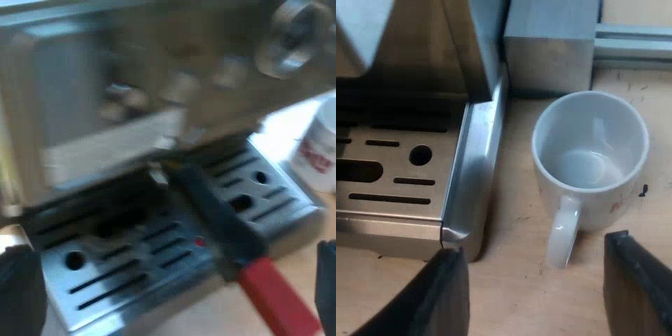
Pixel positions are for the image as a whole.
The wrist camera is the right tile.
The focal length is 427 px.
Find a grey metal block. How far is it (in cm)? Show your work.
Location: (549, 52)
Edges: (505, 46), (593, 46)
Apparent size = 593 - 505 = 88 px
True size: about 7.4 cm
Distance = focal length * true size / apparent size = 427 * 7.4 / 88 = 35.9 cm
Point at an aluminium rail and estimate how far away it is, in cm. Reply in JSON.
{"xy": [668, 44], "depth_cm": 39.9}
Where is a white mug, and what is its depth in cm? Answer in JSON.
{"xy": [590, 157], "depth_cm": 38.1}
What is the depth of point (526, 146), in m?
0.405
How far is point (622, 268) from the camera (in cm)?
10.5
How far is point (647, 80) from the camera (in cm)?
42.2
